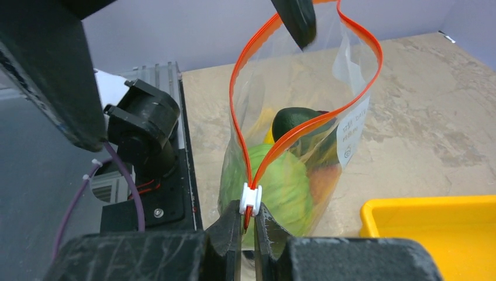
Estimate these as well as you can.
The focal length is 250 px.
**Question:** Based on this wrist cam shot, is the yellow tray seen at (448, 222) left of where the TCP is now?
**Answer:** No

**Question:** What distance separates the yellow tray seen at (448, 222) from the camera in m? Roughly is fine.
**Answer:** 0.34 m

